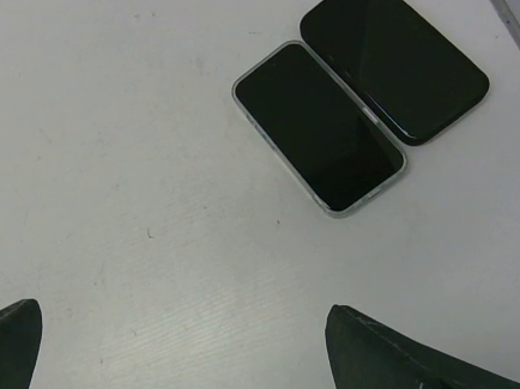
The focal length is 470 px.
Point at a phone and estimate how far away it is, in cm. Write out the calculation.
Location: (409, 74)
Edges: (357, 93), (428, 22)
Apparent size = √((428 − 357)² + (93 − 22)²) = 100 px
Actual size ≈ 7.8 cm
Depth = focal length × actual size ÷ apparent size = 470 × 7.8 ÷ 100 = 36.7 cm
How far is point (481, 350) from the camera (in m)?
0.327
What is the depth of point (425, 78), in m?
0.359
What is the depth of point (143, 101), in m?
0.438
